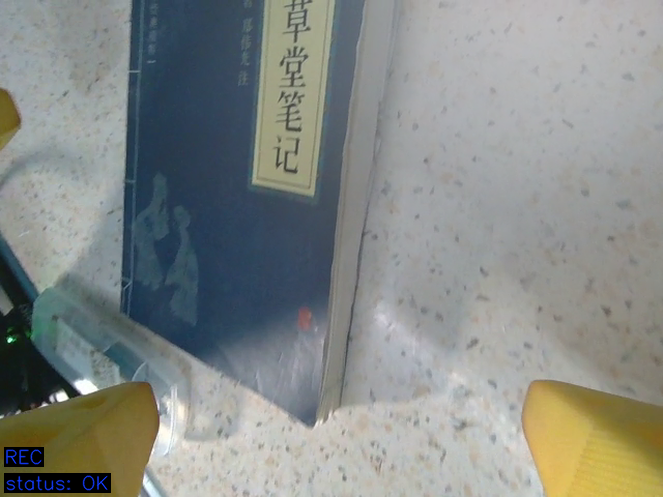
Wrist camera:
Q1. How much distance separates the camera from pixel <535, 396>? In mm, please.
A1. 88 mm

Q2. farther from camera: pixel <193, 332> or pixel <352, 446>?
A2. pixel <193, 332>

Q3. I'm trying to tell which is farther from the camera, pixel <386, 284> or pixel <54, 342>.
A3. pixel <54, 342>

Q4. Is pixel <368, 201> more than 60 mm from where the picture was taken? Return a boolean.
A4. true

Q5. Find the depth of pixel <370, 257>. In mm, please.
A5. 136 mm

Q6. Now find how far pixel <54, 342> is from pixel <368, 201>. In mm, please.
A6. 208 mm

